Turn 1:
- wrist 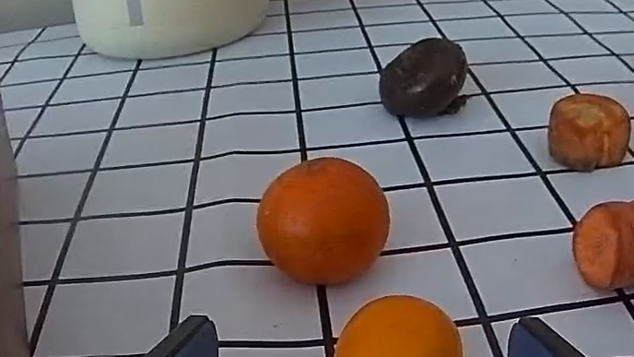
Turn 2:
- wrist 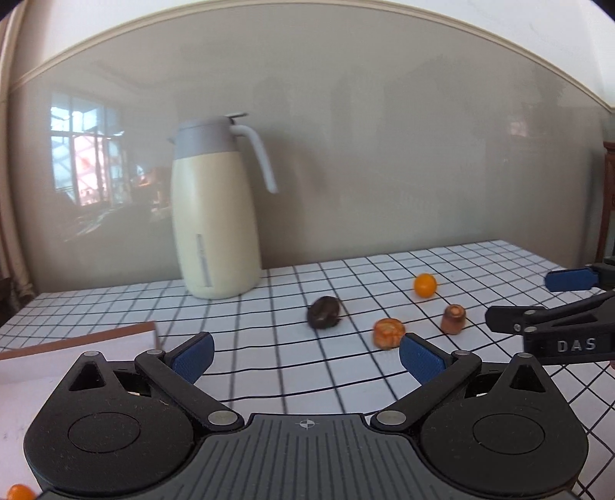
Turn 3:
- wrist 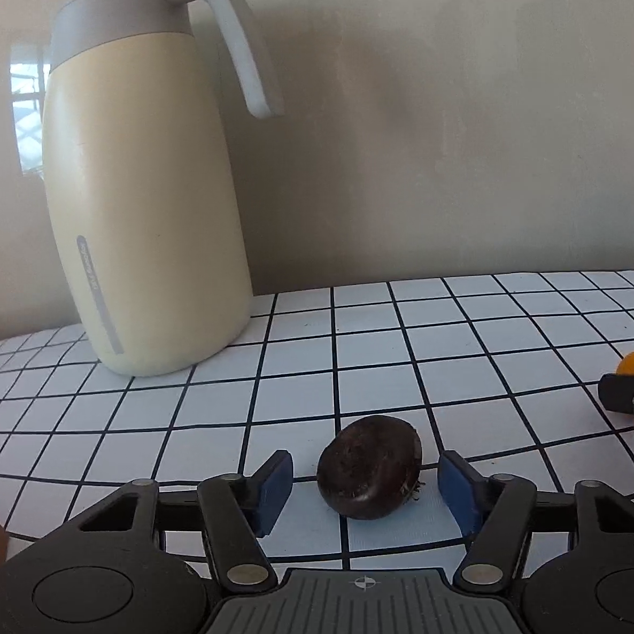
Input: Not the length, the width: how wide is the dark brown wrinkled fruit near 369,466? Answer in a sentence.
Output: Width-wise, the dark brown wrinkled fruit near 369,466 comes in at 0.040 m.
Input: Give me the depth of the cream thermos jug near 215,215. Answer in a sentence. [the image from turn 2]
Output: From where the picture was taken, the cream thermos jug near 215,215 is about 0.383 m away.
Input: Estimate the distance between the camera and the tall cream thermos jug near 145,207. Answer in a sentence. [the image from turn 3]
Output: The estimated depth of the tall cream thermos jug near 145,207 from the camera is 0.186 m.
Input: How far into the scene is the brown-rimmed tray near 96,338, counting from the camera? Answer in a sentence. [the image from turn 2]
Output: The camera sees the brown-rimmed tray near 96,338 at a depth of 0.246 m.
